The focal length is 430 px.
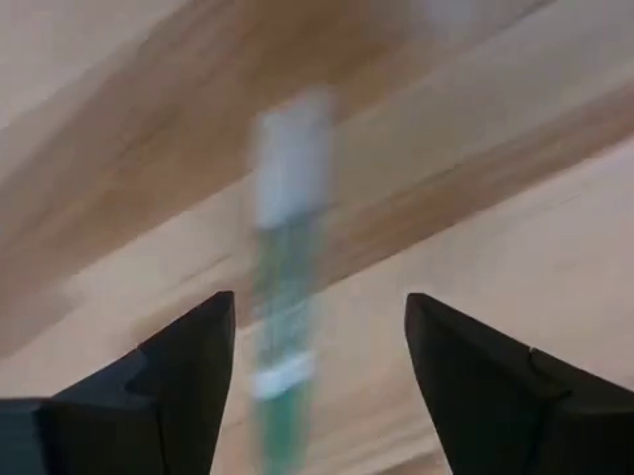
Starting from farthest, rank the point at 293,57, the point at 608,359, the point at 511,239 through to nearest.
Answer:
1. the point at 608,359
2. the point at 511,239
3. the point at 293,57

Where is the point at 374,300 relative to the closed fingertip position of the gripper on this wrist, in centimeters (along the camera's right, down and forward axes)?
(1.6, 0.1, 3.6)

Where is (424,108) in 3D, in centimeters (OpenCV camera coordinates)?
(2.9, -3.6, 12.0)

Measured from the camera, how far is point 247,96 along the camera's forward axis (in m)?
0.115

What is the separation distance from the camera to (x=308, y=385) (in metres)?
0.159

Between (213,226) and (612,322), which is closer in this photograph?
(213,226)

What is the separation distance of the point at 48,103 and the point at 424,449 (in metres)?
0.183

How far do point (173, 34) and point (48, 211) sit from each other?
0.214 ft

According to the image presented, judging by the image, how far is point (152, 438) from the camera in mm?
55

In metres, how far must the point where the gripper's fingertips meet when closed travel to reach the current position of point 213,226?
0.047

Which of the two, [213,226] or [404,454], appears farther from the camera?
[404,454]

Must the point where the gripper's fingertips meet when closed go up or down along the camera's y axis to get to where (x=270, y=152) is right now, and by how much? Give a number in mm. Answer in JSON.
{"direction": "up", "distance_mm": 44}

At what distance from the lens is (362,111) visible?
119 millimetres

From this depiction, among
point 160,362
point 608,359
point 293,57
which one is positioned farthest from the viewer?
point 608,359

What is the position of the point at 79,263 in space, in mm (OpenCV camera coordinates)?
(-76, 8, 132)

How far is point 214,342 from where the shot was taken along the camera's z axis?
83 mm

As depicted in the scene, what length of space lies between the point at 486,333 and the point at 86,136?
11.3cm

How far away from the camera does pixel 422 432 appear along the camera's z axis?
17.3cm

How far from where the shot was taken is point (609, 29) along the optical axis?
0.378 ft

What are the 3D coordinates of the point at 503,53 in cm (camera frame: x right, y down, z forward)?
(4.9, -4.9, 11.6)

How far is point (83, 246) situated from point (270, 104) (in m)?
0.073

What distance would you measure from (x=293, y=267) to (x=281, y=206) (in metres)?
0.021

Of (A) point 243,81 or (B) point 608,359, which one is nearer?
(A) point 243,81

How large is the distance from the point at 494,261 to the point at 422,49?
70mm

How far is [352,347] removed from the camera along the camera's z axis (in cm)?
15.3

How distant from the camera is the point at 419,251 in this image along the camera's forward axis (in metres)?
0.139

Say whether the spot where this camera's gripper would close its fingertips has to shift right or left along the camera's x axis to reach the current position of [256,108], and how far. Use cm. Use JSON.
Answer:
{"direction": "left", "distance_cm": 1.9}
